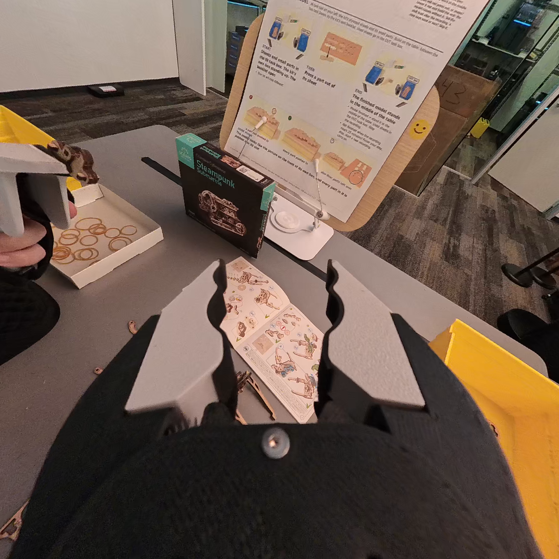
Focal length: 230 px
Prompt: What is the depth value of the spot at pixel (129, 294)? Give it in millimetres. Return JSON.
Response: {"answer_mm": 398}

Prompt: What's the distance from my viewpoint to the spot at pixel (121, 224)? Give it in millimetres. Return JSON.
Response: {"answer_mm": 481}

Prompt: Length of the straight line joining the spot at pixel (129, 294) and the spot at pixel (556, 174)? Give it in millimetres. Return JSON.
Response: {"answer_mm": 4528}

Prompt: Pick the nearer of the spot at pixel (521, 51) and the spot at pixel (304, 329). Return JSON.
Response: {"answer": "spot at pixel (304, 329)"}

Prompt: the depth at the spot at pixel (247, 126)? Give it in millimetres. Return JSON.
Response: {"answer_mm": 438}

